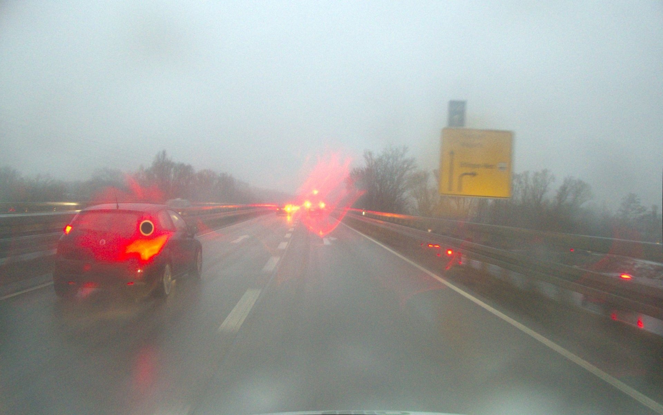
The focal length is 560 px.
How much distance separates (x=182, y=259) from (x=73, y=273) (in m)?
3.23

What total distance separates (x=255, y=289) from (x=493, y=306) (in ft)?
13.1

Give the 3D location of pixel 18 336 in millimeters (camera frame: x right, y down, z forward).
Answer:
(-3737, 1474, 6537)

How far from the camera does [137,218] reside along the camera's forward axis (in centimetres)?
738

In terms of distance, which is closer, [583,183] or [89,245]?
[89,245]

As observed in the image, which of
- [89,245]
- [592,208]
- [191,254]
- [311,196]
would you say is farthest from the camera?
[311,196]

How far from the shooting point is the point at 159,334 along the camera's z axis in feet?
21.6

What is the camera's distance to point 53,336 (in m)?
6.71

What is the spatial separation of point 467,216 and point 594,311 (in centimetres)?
1056

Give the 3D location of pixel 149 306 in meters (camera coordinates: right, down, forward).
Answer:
(-2.44, 1.27, 7.28)

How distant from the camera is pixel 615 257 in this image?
7247 millimetres

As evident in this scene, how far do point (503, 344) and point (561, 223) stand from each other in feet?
44.9

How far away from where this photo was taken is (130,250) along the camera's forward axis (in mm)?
7177

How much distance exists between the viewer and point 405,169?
63.3ft

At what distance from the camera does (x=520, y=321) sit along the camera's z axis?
7.43 meters

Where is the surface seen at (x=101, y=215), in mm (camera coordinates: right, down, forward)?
(-3029, 143, 7155)

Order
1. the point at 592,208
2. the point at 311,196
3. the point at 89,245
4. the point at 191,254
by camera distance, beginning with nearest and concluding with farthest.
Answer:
the point at 89,245, the point at 191,254, the point at 592,208, the point at 311,196

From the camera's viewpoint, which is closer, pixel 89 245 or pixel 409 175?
pixel 89 245

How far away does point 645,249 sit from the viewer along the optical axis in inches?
250

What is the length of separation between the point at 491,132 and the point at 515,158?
116 centimetres

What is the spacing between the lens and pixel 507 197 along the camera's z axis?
19.1 meters

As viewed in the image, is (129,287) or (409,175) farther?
(409,175)

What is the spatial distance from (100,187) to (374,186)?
515 inches
